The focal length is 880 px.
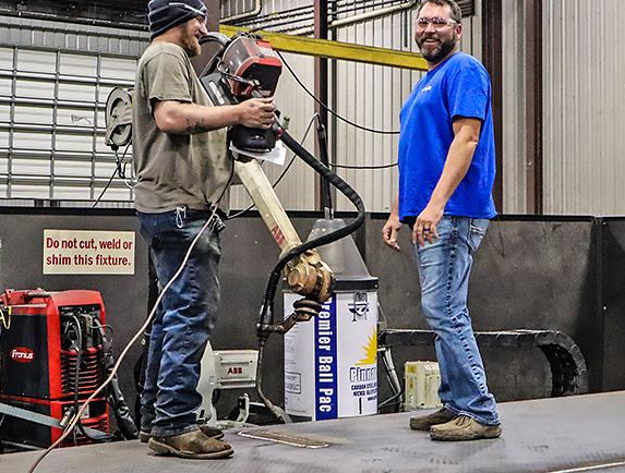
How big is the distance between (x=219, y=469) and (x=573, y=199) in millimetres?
6387

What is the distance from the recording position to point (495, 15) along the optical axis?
27.8 ft

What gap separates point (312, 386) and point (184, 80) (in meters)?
1.73

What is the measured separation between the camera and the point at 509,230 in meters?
5.35

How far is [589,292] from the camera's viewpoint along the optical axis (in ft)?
18.5

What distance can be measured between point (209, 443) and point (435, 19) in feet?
5.29

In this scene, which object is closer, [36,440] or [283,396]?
[36,440]

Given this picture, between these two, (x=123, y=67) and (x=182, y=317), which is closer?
(x=182, y=317)

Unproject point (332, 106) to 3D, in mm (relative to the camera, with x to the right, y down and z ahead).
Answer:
(229, -1517, 10254)

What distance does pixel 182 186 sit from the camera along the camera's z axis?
2.68 metres

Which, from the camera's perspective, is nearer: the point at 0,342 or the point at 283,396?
the point at 0,342

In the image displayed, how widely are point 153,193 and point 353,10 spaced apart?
814 cm

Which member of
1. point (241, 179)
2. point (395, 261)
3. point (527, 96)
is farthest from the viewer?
point (527, 96)

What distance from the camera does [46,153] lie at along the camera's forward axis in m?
8.10

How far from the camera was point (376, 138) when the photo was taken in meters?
10.1

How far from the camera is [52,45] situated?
9.80m

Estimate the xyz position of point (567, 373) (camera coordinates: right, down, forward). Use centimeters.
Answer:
(136, 73, 471)

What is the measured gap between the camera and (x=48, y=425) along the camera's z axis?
3272 millimetres

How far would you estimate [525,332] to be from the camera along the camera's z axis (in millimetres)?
4466

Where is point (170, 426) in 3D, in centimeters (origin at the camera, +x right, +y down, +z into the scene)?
(-44, 59, 271)

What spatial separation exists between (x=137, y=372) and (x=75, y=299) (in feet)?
1.41

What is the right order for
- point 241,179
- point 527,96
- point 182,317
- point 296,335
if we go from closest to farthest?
point 182,317, point 241,179, point 296,335, point 527,96

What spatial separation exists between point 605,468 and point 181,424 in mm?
1296
